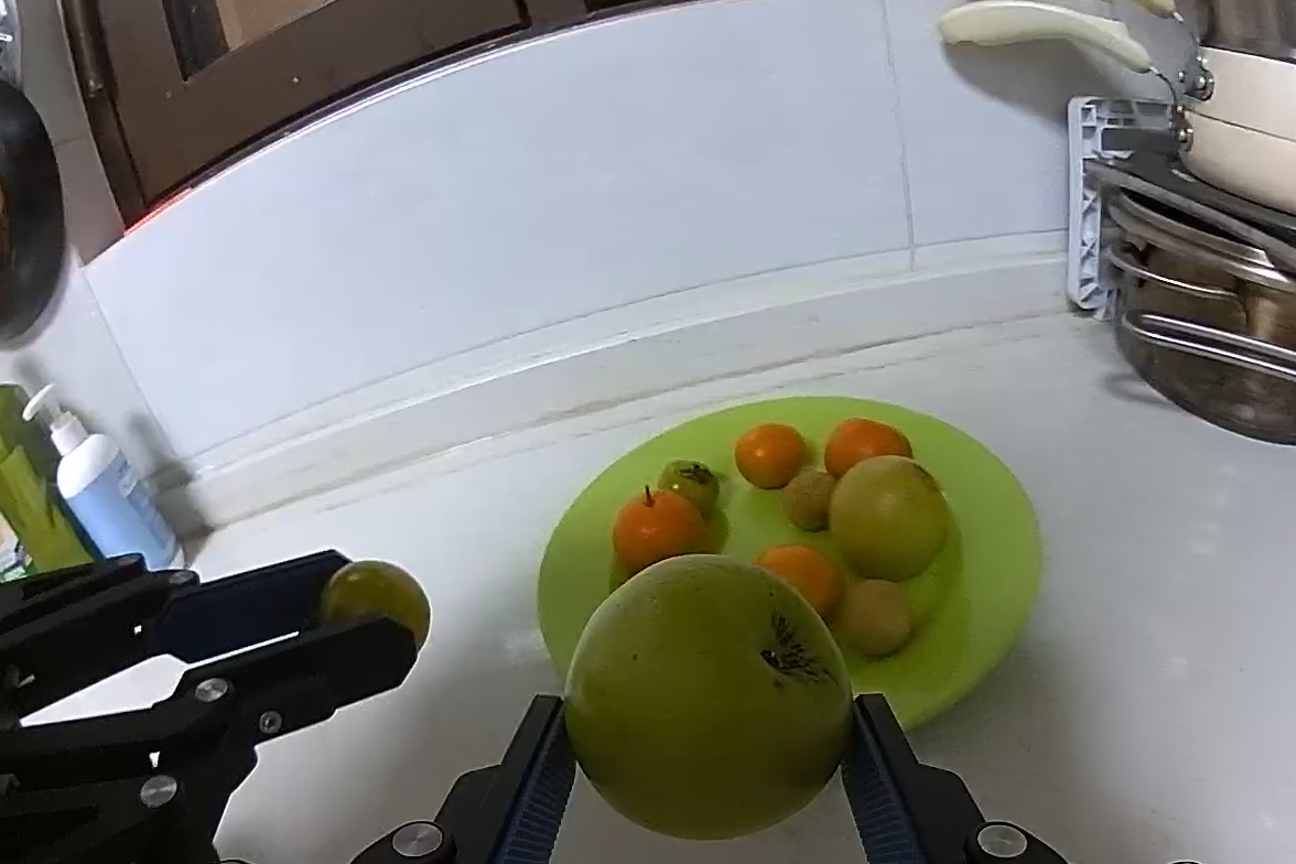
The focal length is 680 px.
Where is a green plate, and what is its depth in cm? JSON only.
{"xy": [975, 592], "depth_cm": 25.0}
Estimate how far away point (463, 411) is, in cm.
43.4
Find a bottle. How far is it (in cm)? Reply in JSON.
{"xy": [125, 517], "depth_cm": 35.8}
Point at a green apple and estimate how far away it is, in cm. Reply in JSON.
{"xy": [706, 695], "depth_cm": 9.2}
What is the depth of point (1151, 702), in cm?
20.8
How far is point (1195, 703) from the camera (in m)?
0.201
